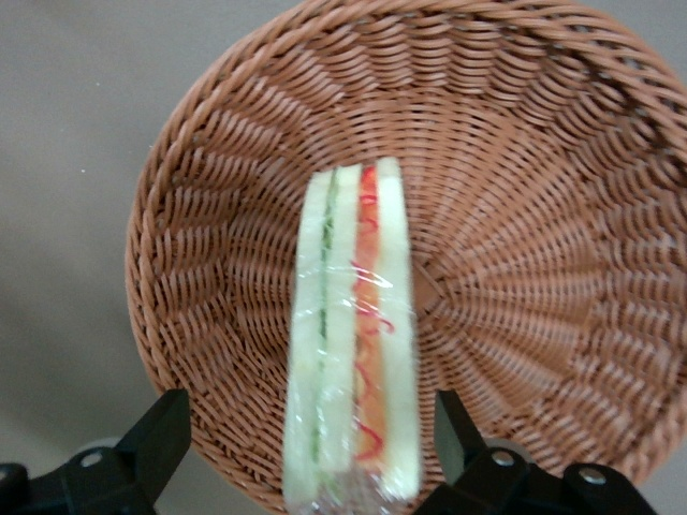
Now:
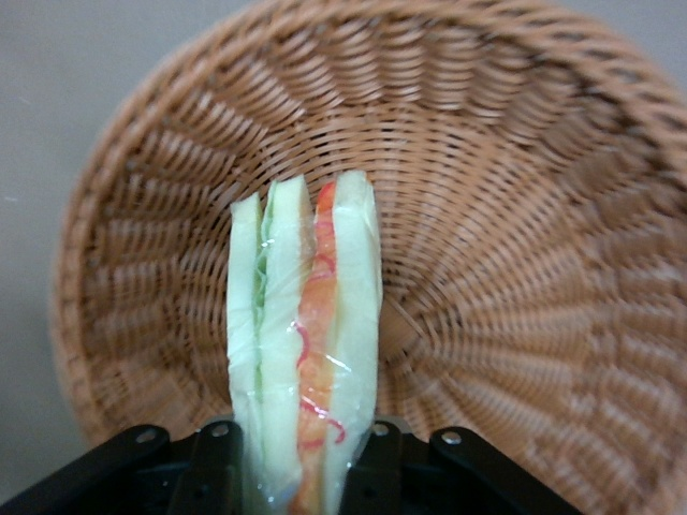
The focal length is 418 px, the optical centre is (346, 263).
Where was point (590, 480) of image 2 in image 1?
[590, 428]
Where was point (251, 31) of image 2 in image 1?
[304, 24]
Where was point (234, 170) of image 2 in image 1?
[280, 146]
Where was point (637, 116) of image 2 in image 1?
[641, 99]
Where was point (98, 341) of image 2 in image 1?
[161, 292]
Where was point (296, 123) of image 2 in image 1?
[336, 105]
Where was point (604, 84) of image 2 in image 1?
[612, 70]
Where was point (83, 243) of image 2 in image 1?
[155, 206]
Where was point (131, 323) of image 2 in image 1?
[188, 279]
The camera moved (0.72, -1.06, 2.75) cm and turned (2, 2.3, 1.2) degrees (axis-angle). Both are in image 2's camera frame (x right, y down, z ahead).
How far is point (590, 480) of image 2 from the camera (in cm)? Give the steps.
In image 1: (590, 428)
Lens distortion: small
With the camera's turn undone = (590, 428) rotated by (-2, -2.3, -1.2) degrees = (575, 436)
Shift in y = 436 - 480 = -44 px
Pixels from centre = 436 - 263 = 173 px
Depth = (focal length * move down - pixels from centre * move ahead) / shift = (418 * (-1.06) - 173 * 2.75) / (-44) = (-443.08 - 475.75) / (-44) = -918.83 / (-44) = 20.9 cm
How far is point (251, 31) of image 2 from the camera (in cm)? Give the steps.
In image 1: (304, 24)
Lens distortion: small
With the camera's turn undone = (304, 24) rotated by (-2, -2.3, -1.2) degrees = (283, 43)
Shift in x = 283 - 251 = 32 px
Pixels from centre = 283 - 346 = -63 px
Depth = (focal length * move right - pixels from centre * move ahead) / shift = (418 * 0.72 - (-63) * 2.75) / 32 = (300.96 - (-173.25)) / 32 = 474.21 / 32 = 14.8 cm
